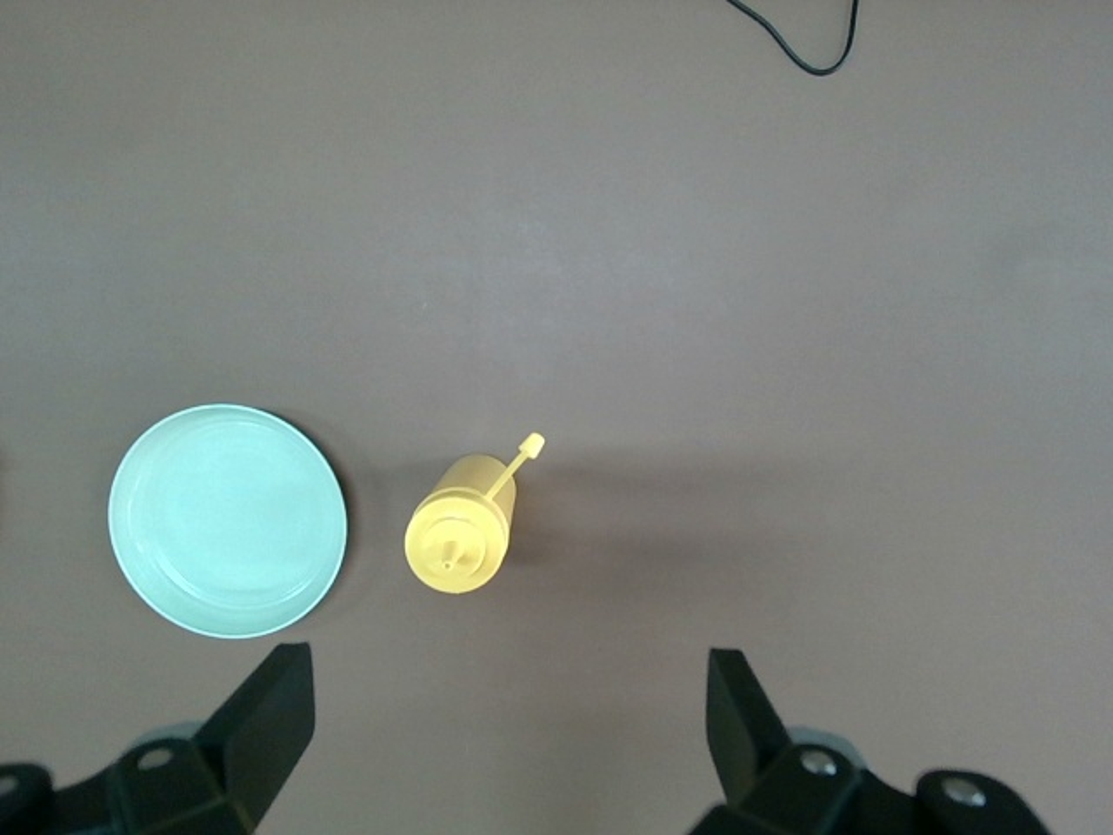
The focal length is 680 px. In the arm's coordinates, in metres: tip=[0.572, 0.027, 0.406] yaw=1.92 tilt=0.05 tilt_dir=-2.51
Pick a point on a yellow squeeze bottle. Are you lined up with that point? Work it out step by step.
Yellow squeeze bottle: at (458, 534)
Going straight down, the gripper lands at: (549, 456)
Offset right in the image ≈ -0.053 m
Offset up in the image ≈ -0.026 m
Image right, in the arm's axes = (cos(yaw), sin(yaw)) = (cos(1.92), sin(1.92)) = (-0.342, 0.940)
Image up, in the arm's axes = (-sin(yaw), cos(yaw)) = (-0.940, -0.342)
Move = offset right × image right + offset up × image up = -0.053 × (-0.342, 0.940) + (-0.026) × (-0.940, -0.342) = (0.043, -0.041) m
Target = tip + move = (0.572, 0.027) + (0.043, -0.041) = (0.615, -0.014) m
Length of the move = √(0.043² + (-0.041)²) = 0.059 m
Lined up (within 0.02 m)? 0.059 ≥ 0.02, so no
